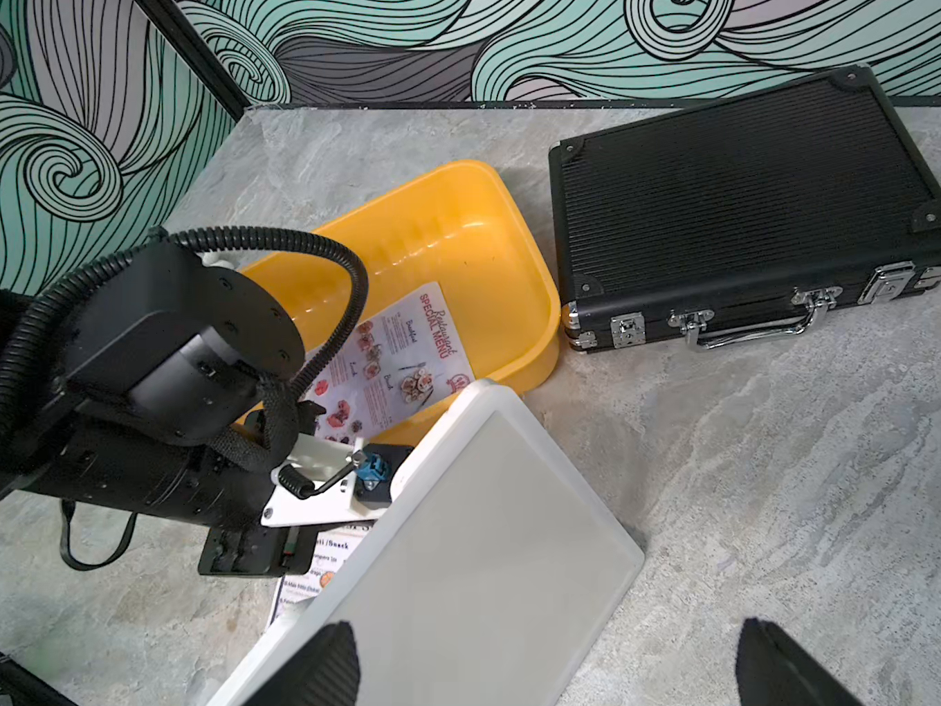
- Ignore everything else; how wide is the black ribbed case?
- Approx. 207 mm
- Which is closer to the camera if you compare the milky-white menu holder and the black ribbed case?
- The milky-white menu holder
